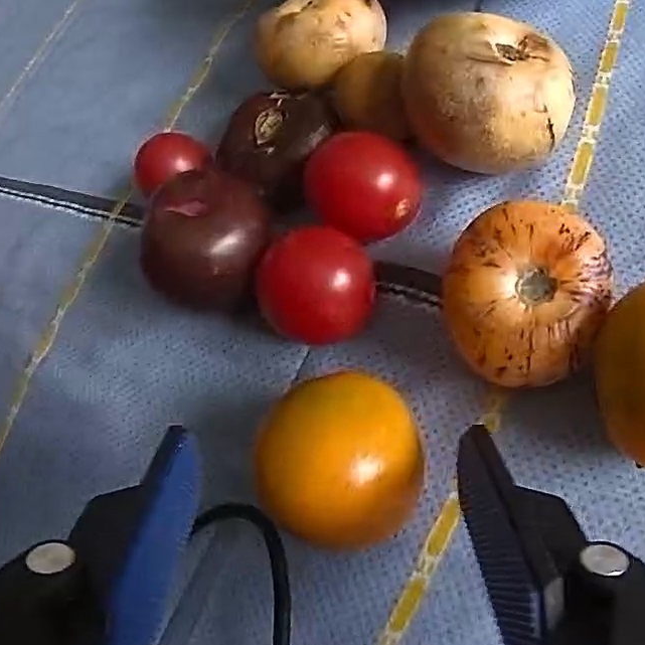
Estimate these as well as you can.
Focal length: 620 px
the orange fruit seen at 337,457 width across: 4 centimetres
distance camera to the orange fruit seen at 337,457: 12 centimetres
